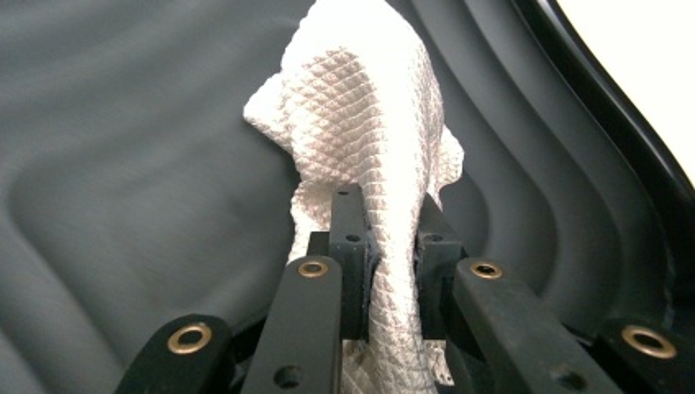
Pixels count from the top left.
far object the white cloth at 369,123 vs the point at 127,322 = the point at 127,322
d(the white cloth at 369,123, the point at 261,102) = 6.8 cm
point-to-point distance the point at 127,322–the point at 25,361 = 4.1 cm
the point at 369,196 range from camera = 9.4 cm
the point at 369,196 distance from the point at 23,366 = 16.1 cm
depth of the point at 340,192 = 10.5 cm
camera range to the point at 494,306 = 6.3 cm
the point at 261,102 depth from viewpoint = 14.7 cm
